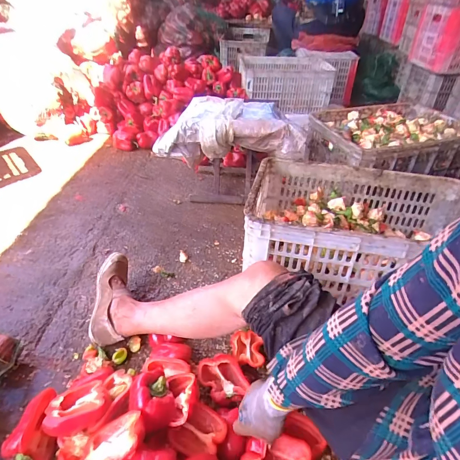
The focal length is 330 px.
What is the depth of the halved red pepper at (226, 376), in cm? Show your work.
Opposite edges: (212, 357), (237, 402)
Actual size: about 10.9 cm
Size in pixels = sqrt((237 - 212)^2 + (402 - 357)^2) = 51 px
Depth = focal length * actual size / size in pixels = 330 * 10.9 / 51 = 70.5 cm
